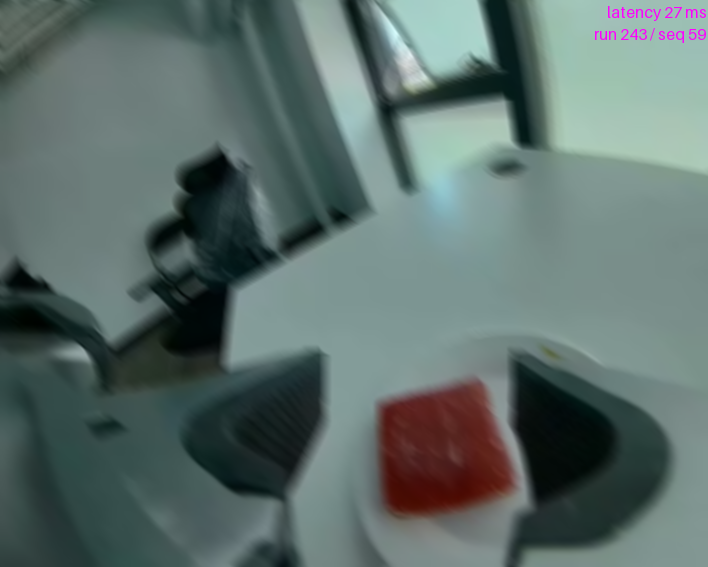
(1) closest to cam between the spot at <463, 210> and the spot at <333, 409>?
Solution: It looks like the spot at <333, 409> is nearer.
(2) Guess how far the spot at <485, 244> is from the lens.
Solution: 0.239 metres.
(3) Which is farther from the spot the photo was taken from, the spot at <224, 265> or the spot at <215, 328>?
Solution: The spot at <224, 265> is deeper.
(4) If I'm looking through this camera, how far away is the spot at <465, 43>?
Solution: Looks like 0.727 metres.
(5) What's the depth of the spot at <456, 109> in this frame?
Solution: About 0.813 metres from the camera.
